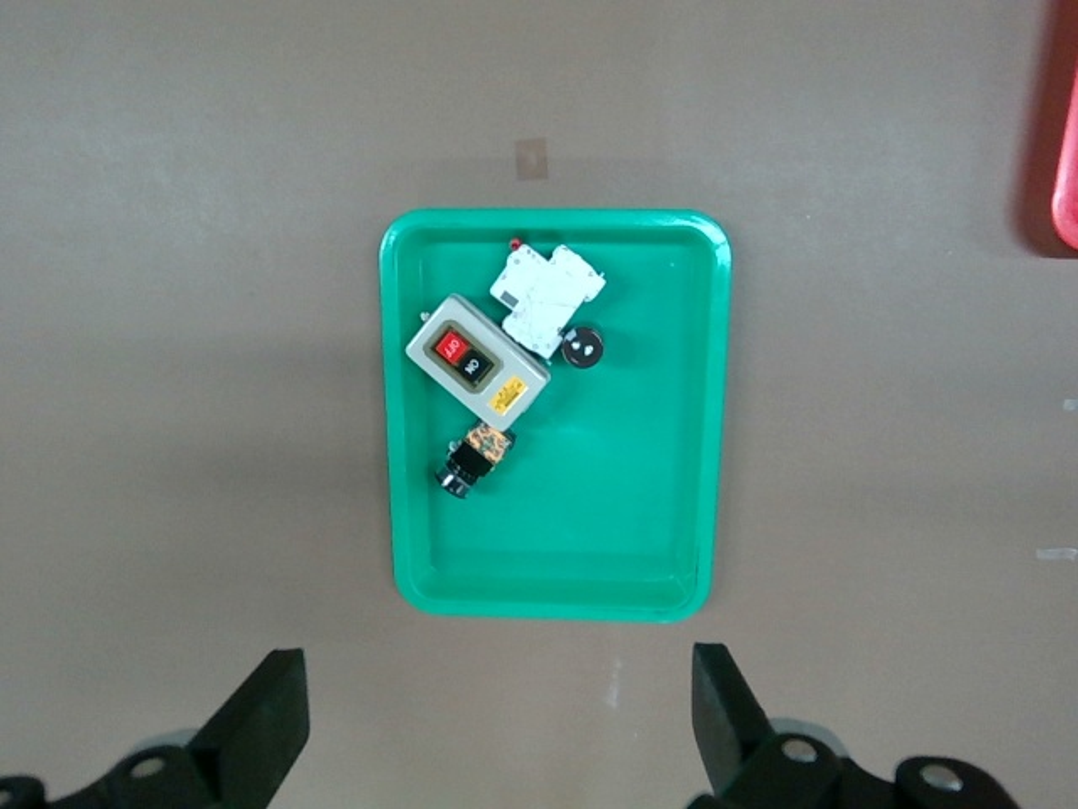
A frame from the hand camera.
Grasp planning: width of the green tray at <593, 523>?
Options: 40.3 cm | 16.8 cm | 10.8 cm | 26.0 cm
26.0 cm
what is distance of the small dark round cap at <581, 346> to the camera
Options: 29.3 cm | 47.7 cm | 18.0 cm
47.7 cm
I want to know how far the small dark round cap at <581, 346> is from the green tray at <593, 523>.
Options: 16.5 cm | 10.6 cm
16.5 cm
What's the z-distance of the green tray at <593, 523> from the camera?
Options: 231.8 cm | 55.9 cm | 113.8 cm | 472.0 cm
55.9 cm
